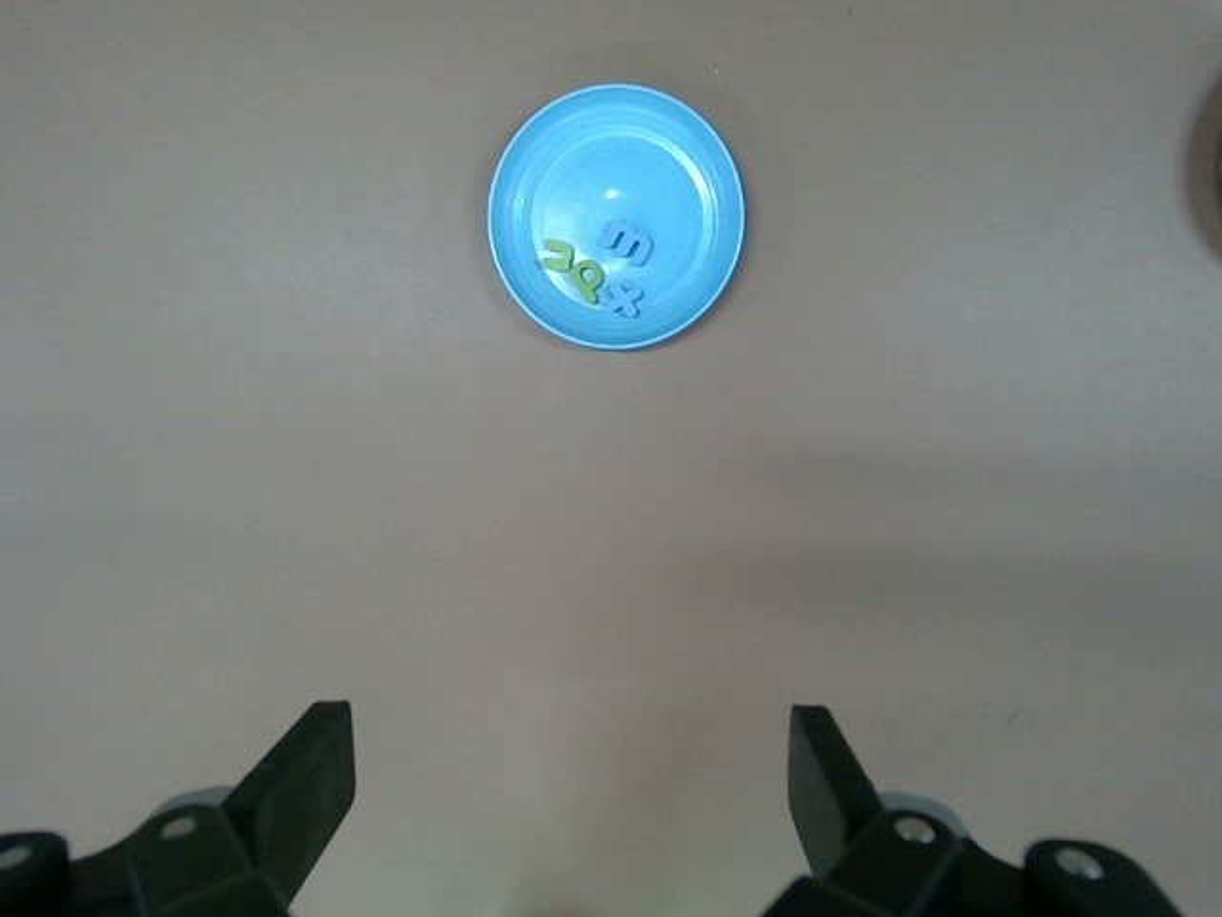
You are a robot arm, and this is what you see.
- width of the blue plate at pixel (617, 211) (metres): 0.198
